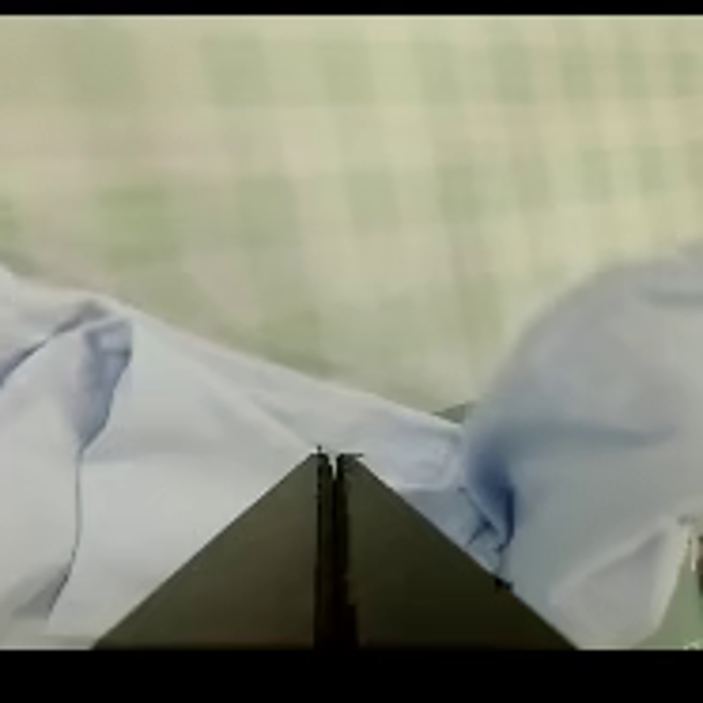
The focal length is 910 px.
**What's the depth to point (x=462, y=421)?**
I'd say 57.6 centimetres.

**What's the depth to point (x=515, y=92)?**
I'd say 63.5 centimetres.

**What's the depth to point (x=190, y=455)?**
I'd say 45.0 centimetres.

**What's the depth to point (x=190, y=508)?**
I'd say 44.8 centimetres.

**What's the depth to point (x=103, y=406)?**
I'd say 42.4 centimetres.

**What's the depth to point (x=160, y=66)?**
I'd say 45.5 centimetres.

